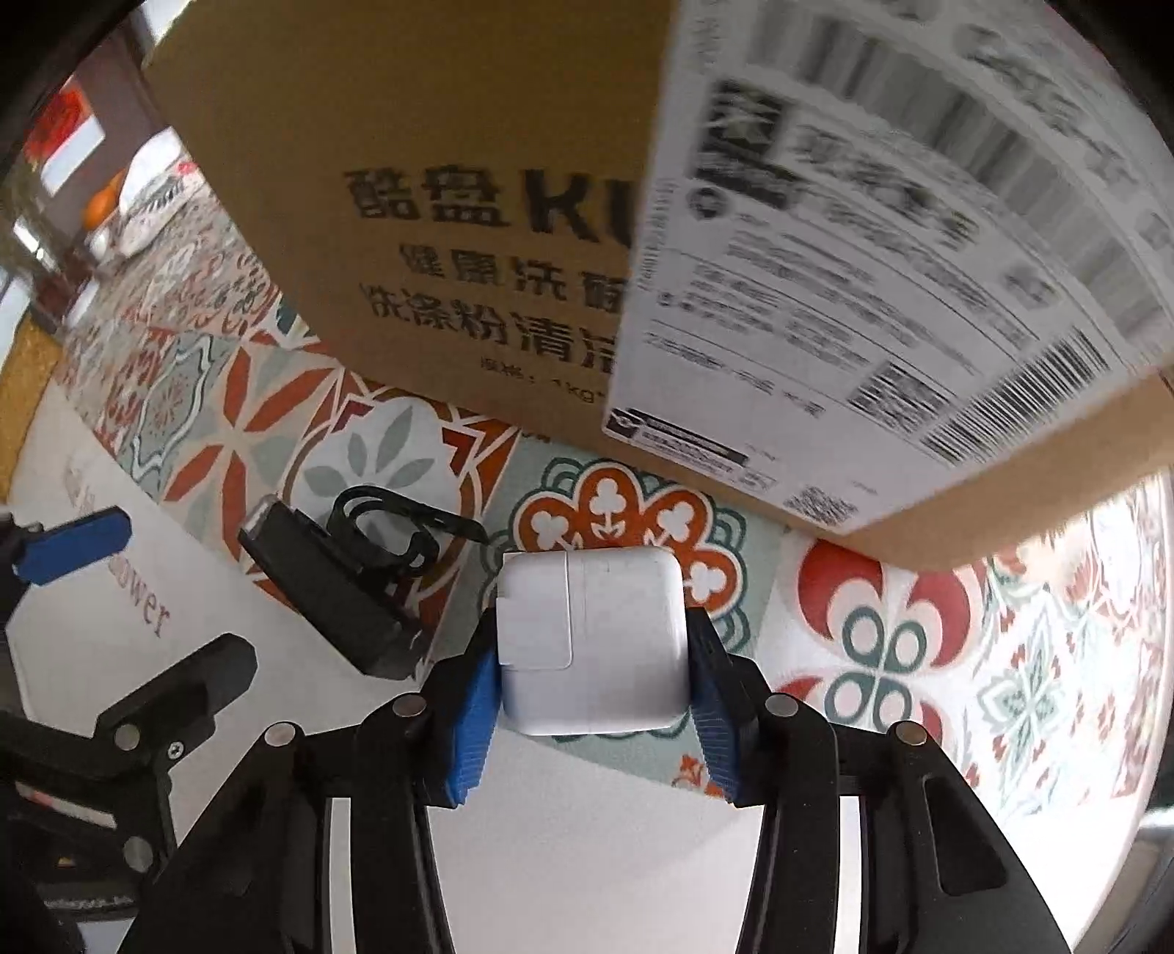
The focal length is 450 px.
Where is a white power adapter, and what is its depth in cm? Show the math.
Pixel: (593, 647)
Edges: (498, 646), (685, 636)
Size in the image = √((685 - 498)² + (646 - 636)²) = 187 px
Actual size ≈ 4.2 cm
Depth = focal length × actual size / size in the image = 450 × 4.2 / 187 = 10.1 cm
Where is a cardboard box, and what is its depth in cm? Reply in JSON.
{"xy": [430, 173], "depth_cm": 5.5}
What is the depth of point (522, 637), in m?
0.098
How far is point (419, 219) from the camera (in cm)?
6.5
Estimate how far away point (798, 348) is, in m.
0.064
